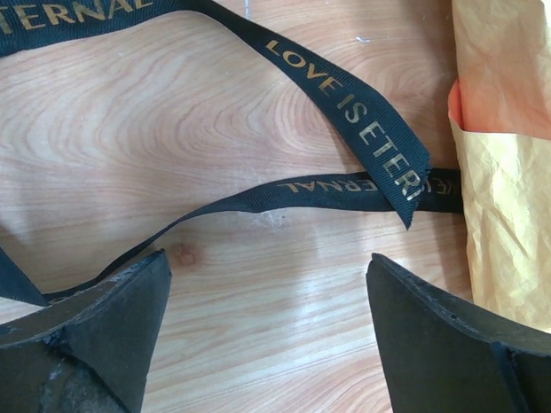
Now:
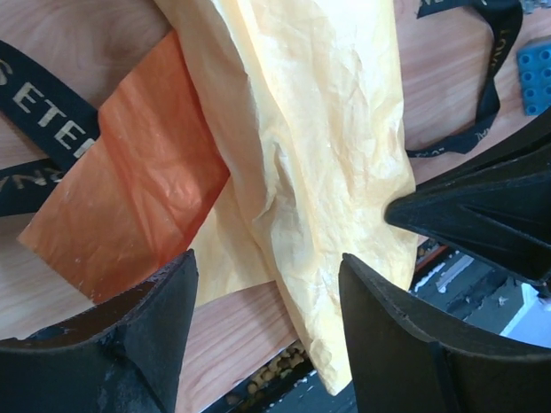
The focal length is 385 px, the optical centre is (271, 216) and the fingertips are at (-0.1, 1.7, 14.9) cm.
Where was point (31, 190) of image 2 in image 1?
[332, 193]
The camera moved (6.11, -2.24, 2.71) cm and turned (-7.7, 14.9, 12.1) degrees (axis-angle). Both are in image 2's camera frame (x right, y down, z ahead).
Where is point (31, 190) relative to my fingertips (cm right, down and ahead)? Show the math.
Match in image 1: (332, 193)
Lens distortion: small
Without the rotation = (332, 193) rotated by (7.7, -14.9, -12.1) degrees = (220, 139)
Disparity in x = 220 − 31 = 189 px
Pixels from centre = 220 − 271 = -51 px
Depth = (focal length × move right − pixels from centre × move ahead) / disparity = (385 × 6.11 − (-51) × 2.71) / 189 = (2352.35 − (-138.21)) / 189 = 2490.56 / 189 = 13.2 cm
Right of the camera = (x − centre x) × depth / focal length = (31 − 271) × 13.2 / 385 = -8.2 cm
Down from the camera = (y − centre y) × depth / focal length = (190 − 216) × 13.2 / 385 = -0.9 cm
From the fingertips = (right, down, depth) − fingertips = (-8.2, -0.9, 13.2) − (-0.1, 1.7, 14.9) = (-8.1, -2.6, -1.7) cm
If I closed now, would that point be between the fingertips? no
